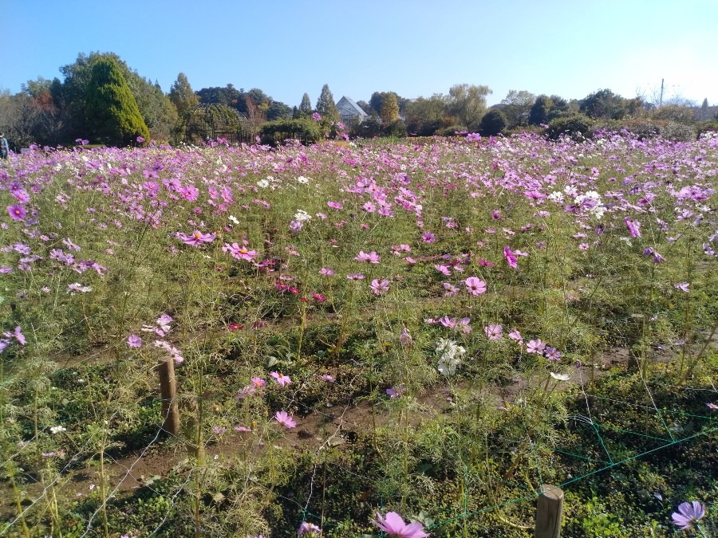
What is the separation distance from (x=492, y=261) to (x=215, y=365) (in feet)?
7.58

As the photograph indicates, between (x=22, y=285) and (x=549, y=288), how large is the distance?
318 cm

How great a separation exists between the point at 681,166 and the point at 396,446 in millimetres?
5810

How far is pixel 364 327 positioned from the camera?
2.69 m

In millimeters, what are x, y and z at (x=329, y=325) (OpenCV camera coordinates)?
(-193, 366, 2812)

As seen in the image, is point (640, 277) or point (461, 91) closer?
point (640, 277)

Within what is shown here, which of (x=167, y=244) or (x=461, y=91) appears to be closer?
(x=167, y=244)

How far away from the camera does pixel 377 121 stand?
20422 millimetres

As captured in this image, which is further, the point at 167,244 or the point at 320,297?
the point at 167,244

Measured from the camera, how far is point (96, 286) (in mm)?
2652

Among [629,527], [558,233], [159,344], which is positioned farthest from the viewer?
[558,233]

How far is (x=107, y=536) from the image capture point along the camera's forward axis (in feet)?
4.12

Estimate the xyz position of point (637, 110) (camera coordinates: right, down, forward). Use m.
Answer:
(10.94, -6.23, 17.06)

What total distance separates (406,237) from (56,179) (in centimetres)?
350

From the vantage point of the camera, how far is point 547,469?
1675 millimetres

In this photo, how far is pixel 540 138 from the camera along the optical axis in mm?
9398

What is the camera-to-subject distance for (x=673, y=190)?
3.95 meters

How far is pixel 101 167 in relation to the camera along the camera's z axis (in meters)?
4.45

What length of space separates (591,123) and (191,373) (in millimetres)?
14654

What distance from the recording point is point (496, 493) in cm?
153

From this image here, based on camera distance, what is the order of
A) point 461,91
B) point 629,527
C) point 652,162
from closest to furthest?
point 629,527 < point 652,162 < point 461,91

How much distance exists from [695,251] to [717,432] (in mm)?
987

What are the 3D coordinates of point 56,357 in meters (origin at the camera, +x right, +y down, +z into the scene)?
(-1.71, 0.50, 2.46)
